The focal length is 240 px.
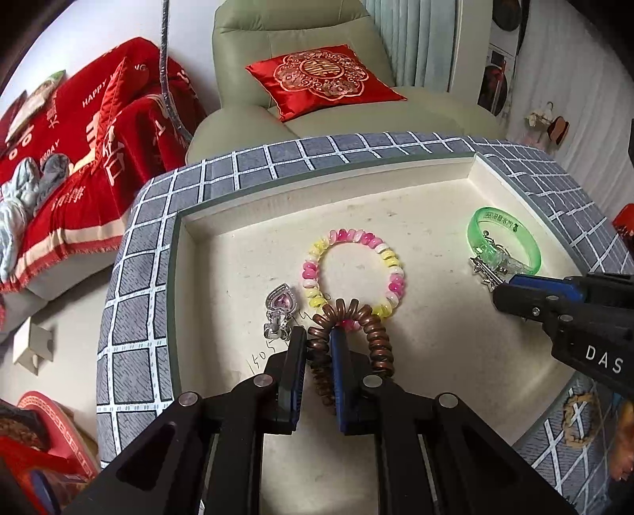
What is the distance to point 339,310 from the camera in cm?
13.0

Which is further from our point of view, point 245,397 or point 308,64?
point 308,64

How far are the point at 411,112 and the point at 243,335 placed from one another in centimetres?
71.5

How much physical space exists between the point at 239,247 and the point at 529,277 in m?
0.210

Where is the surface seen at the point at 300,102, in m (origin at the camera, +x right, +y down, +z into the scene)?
(-0.056, -0.479, 0.574)

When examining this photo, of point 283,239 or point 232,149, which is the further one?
point 232,149

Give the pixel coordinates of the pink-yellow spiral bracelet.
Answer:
[396, 288]

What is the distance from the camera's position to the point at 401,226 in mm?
178

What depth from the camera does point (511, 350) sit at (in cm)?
11.7

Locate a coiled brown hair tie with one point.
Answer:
[373, 337]

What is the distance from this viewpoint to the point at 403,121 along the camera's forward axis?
520mm

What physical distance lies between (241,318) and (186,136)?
63.6 cm

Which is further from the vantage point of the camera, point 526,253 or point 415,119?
point 415,119

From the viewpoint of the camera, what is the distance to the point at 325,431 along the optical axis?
0.337ft

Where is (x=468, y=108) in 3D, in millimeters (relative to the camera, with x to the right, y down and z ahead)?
(509, -557, 582)

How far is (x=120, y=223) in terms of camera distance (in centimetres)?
54.5

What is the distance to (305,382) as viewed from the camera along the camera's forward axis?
117 millimetres

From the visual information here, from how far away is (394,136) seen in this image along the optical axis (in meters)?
0.279

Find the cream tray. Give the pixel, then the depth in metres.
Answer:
(222, 222), 0.172 metres

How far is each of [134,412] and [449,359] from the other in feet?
0.645
